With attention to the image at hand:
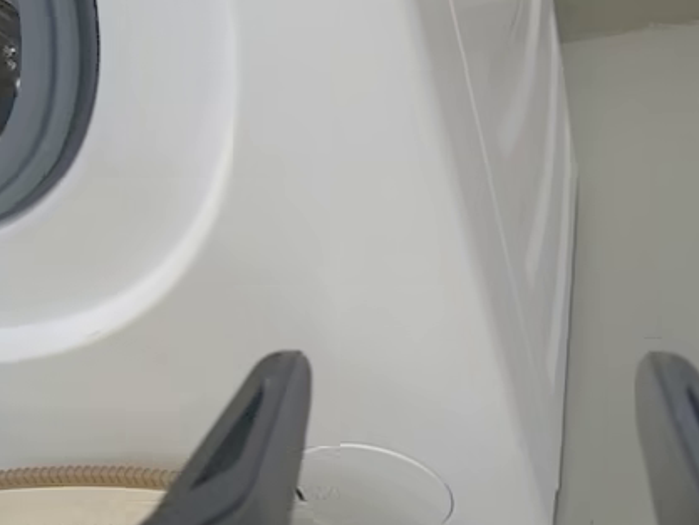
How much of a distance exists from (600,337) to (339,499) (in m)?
0.256

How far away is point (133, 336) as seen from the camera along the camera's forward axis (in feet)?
1.460

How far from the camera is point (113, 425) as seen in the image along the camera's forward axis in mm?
507

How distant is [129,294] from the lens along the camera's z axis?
0.441 meters

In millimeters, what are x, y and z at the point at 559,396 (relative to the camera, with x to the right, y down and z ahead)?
(146, 95, 562)

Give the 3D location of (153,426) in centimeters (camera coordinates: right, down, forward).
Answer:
(-11.4, 9.7, 49.8)

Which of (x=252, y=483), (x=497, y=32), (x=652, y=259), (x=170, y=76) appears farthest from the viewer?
(x=652, y=259)

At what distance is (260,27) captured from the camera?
30.6 cm

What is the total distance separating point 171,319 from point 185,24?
158 millimetres

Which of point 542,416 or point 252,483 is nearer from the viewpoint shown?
point 252,483

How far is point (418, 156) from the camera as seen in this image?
327mm

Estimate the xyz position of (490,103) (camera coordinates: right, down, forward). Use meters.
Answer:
(0.067, -0.075, 0.385)

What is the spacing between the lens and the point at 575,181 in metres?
0.804

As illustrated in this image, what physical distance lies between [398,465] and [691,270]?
346mm

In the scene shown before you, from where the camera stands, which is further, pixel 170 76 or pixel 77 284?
pixel 77 284

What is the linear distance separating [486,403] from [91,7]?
0.851 ft

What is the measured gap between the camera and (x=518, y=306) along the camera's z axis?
413mm

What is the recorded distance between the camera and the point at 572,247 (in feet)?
2.357

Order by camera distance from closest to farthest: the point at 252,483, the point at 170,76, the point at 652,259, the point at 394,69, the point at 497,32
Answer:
the point at 252,483 → the point at 394,69 → the point at 170,76 → the point at 497,32 → the point at 652,259

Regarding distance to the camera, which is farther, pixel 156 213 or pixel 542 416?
pixel 542 416

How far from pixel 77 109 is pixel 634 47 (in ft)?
2.673

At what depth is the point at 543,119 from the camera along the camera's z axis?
56.3 cm

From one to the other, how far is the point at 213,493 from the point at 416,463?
1.328 ft
